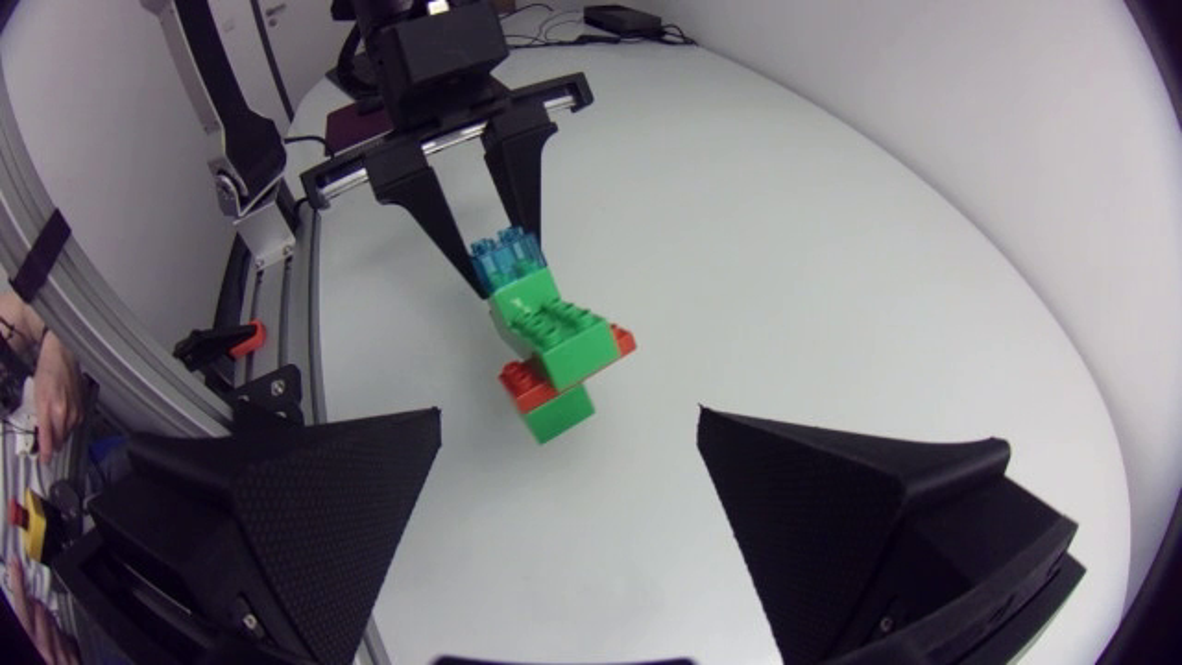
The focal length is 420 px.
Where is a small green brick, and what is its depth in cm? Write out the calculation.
Position in the image: (567, 409)
Edge pixels: (530, 431), (588, 399)
Apparent span = sqrt((588 - 530)^2 + (431 - 399)^2) = 66 px
Real span ≈ 3.1 cm
Depth = focal length * real span / apparent span = 420 * 3.1 / 66 = 19.7 cm
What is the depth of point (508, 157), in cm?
19.8
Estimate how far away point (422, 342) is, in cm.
33.9
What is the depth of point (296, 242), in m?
0.380
